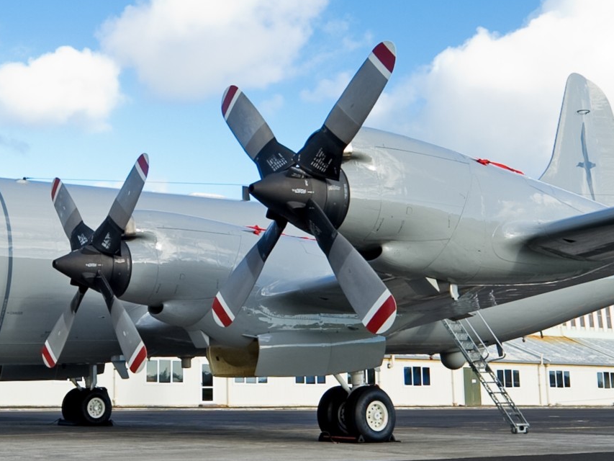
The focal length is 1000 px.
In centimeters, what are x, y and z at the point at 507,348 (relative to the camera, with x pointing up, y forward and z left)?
(-558, 4684, -945)

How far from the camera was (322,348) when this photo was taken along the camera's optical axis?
12.3 meters

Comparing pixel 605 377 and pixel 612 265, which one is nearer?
pixel 612 265

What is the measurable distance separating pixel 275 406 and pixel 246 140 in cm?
3032

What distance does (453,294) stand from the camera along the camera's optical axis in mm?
10748

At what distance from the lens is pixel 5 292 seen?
13.0 meters

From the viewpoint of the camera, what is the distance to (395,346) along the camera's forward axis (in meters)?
15.3

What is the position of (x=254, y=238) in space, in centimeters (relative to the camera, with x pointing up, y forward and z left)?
(-10, 1295, 68)

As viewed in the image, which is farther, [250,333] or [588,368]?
[588,368]

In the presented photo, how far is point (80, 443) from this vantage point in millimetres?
12905

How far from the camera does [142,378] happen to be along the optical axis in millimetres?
36187

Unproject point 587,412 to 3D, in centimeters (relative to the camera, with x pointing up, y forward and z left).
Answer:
(-641, 3505, -986)

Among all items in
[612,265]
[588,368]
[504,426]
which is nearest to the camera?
[612,265]

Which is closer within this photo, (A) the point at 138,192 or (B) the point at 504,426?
(A) the point at 138,192

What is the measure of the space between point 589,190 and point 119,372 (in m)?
8.46

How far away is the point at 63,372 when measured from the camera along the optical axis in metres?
16.7

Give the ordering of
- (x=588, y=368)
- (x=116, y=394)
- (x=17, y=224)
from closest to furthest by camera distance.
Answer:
(x=17, y=224) < (x=116, y=394) < (x=588, y=368)

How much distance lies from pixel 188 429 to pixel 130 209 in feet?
23.1

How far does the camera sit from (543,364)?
46.9m

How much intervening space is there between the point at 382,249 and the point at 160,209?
6083mm

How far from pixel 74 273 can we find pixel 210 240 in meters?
1.75

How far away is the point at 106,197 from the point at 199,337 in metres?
3.26

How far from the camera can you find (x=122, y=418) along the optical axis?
2496 centimetres
